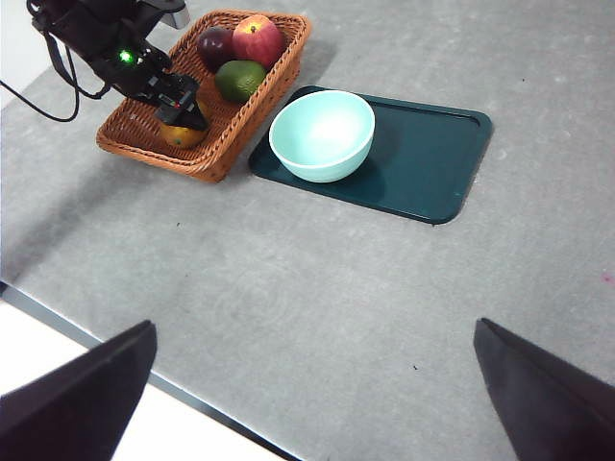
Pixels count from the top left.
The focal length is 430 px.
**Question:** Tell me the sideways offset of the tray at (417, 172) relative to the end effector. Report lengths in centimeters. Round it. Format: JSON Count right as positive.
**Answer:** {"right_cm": 12}

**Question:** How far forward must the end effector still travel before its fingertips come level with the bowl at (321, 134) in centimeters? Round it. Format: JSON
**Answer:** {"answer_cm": 43}

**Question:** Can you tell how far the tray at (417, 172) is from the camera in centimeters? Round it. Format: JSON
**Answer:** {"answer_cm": 49}

